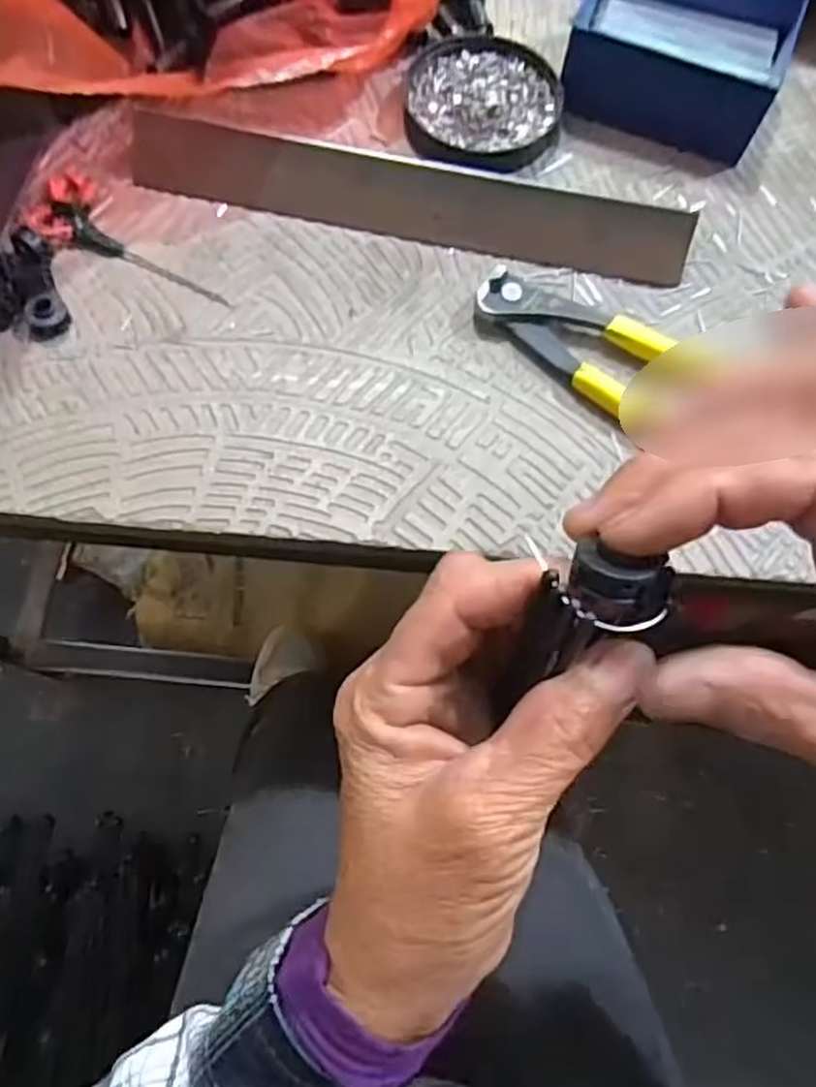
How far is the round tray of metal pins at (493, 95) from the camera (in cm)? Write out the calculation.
Opposite edges: (404, 104), (563, 104)
Real span ≈ 8.8 cm
Span in the image = 563 - 404 = 159 px
Focal length ≈ 730 px
Depth = focal length * real span / span in the image = 730 * 8.8 / 159 = 40.4 cm
